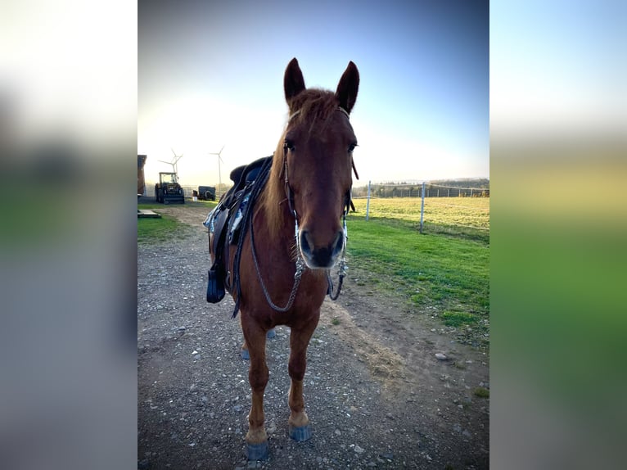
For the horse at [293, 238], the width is 55 centimetres.
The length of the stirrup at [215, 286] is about 20 centimetres.
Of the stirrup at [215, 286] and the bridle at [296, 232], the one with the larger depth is the stirrup.
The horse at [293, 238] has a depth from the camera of 132 centimetres.
